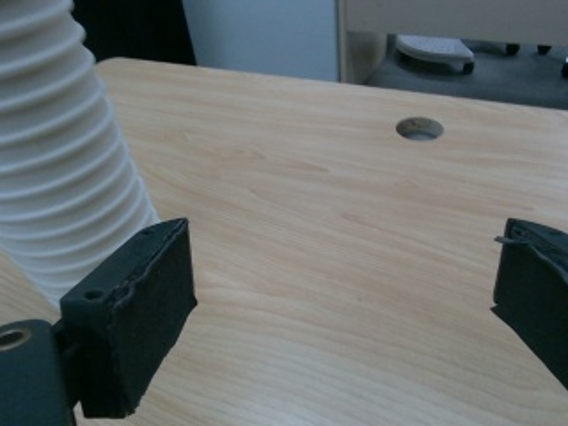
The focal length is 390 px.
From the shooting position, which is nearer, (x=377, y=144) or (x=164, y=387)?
(x=164, y=387)

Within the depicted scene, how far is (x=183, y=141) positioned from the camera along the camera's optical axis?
439 millimetres

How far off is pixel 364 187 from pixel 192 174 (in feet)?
0.55

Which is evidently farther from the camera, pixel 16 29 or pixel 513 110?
pixel 513 110

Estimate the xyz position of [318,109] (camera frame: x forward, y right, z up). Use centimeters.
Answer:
(45.9, 4.2, 12.4)

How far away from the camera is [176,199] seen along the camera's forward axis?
0.36 meters

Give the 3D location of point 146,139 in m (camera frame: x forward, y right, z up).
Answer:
(0.450, -0.156, 0.084)

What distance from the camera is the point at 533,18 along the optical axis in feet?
3.88

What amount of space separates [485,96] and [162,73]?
1473 millimetres

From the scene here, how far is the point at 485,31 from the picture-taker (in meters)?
1.28

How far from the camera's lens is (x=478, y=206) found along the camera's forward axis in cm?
30.5

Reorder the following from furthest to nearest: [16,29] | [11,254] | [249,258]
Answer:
1. [249,258]
2. [11,254]
3. [16,29]

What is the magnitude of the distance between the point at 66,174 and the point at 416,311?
214mm

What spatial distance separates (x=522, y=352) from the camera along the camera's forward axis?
21.2cm

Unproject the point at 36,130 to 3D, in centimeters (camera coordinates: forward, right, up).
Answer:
(18.2, -11.2, 3.8)

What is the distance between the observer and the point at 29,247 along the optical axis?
0.711 feet

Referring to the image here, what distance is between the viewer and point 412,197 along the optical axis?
0.32 metres

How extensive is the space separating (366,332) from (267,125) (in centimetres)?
28.0

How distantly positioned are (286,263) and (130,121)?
0.32 m

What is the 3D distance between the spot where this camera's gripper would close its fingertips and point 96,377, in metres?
0.07

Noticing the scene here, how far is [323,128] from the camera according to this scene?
425 mm

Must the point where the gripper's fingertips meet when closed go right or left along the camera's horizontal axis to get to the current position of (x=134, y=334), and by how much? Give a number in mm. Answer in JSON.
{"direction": "left", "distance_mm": 44}

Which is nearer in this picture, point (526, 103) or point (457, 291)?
point (457, 291)

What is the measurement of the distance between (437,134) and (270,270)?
23.6 centimetres

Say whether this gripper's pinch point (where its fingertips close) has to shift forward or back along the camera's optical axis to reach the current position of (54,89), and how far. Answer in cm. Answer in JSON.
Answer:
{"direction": "forward", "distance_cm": 7.0}

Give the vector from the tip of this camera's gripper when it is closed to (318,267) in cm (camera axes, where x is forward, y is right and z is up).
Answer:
(16.7, 0.9, -3.3)

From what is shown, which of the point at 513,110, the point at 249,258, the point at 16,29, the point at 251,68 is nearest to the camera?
the point at 16,29
